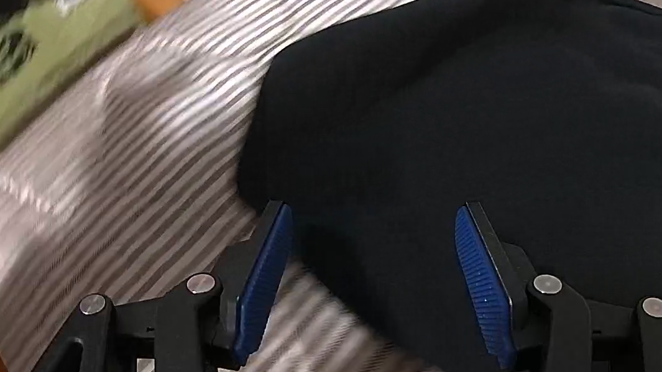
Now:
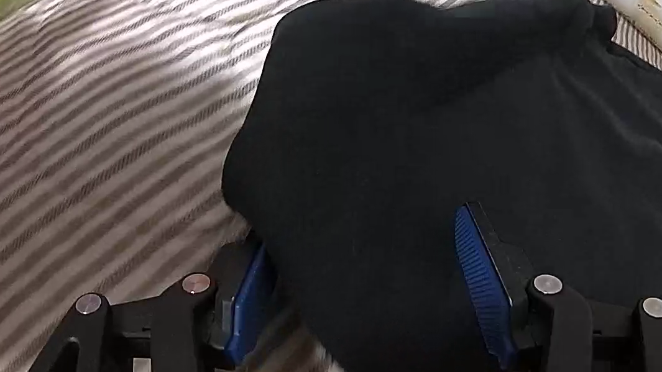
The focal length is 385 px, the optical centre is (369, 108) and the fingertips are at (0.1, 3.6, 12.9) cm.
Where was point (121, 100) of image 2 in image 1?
[181, 129]
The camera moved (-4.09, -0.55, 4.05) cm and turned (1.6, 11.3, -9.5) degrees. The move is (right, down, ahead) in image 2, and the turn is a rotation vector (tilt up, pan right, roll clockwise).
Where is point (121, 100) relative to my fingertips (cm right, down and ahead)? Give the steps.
In image 1: (181, 129)
Lens distortion: too large to triangulate
Depth ≈ 15.5 cm
Right of the camera ≈ -11.8 cm
Down from the camera ≈ -0.3 cm
From the fingertips = (right, down, depth) − fingertips = (-11.8, -0.3, 15.5) − (0.1, 3.6, 12.9) = (-11.9, -3.9, 2.6) cm
Would the fingertips close on that exact spot? no
